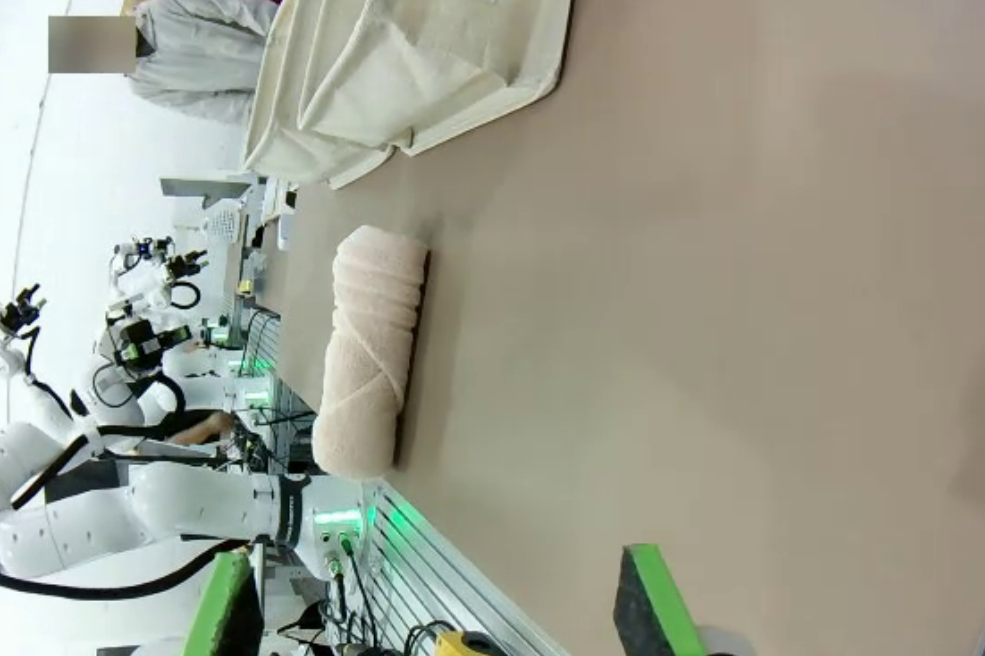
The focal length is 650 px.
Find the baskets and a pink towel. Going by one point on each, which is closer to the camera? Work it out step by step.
Baskets: at (413, 49), depth ≈ 34.7 cm
Pink towel: at (367, 353), depth ≈ 53.7 cm
Depths: 34.7 < 53.7
Closer: baskets
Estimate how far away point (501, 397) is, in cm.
42.3
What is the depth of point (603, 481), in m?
0.323
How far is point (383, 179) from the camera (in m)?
0.691
